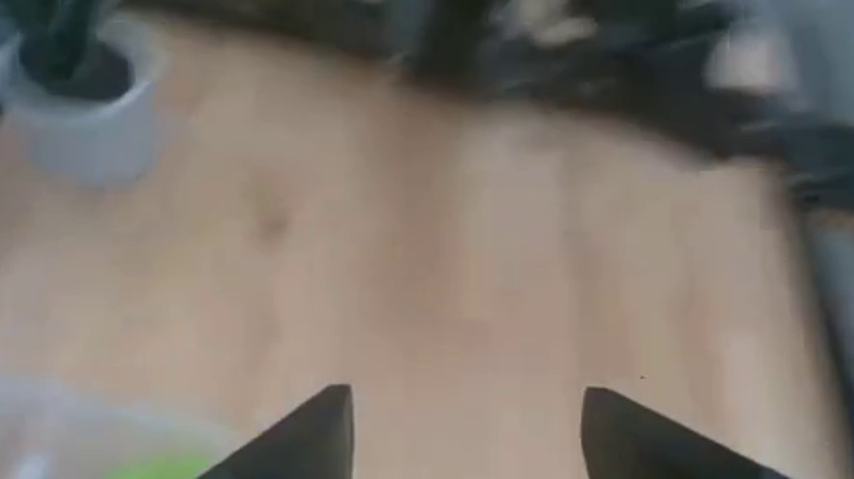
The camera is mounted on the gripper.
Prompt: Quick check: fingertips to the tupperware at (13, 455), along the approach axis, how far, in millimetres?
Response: 210

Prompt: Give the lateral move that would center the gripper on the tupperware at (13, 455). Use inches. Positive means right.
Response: -9.5

